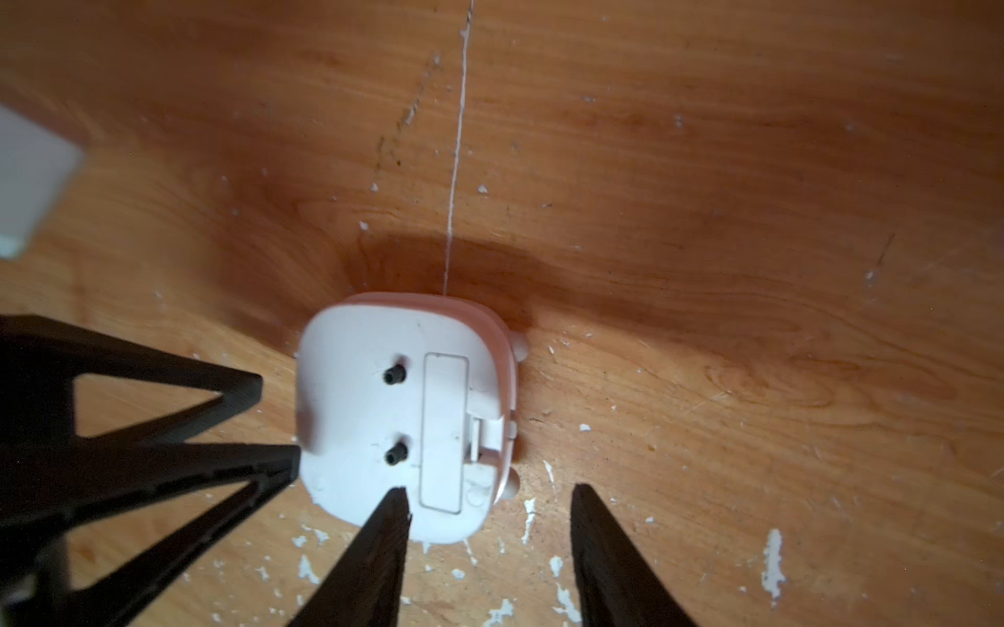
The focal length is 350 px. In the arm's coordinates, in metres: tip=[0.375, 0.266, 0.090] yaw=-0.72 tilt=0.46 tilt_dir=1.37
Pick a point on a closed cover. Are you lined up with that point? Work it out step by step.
Closed cover: at (444, 429)
Going straight down, the gripper lands at: (531, 410)
Offset right in the picture ≈ -0.028 m
Offset up in the picture ≈ 0.003 m
Picture right, in the arm's axes = (cos(yaw), sin(yaw)) = (cos(-0.72), sin(-0.72)) = (0.752, -0.659)
Picture up, in the arm's axes = (-sin(yaw), cos(yaw)) = (0.659, 0.752)
Move = offset right × picture right + offset up × picture up = -0.028 × (0.752, -0.659) + 0.003 × (0.659, 0.752) = (-0.019, 0.021) m
Goal = tip + move = (0.375, 0.266) + (-0.019, 0.021) = (0.356, 0.287) m
Length of the move = √((-0.019)² + 0.021²) = 0.028 m
Lined up (within 0.02 m)? 0.028 ≥ 0.02, so no
